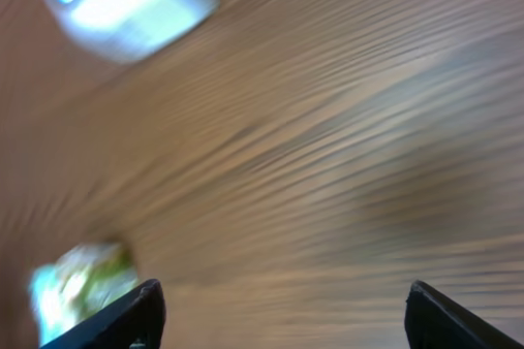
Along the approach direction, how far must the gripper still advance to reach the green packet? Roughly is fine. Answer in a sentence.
In the gripper's forward direction, the gap from the tips to the green packet measures 7 in.
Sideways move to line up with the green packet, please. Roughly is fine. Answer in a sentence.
Lining my fingers up with the green packet takes a sideways move of 8 in left.
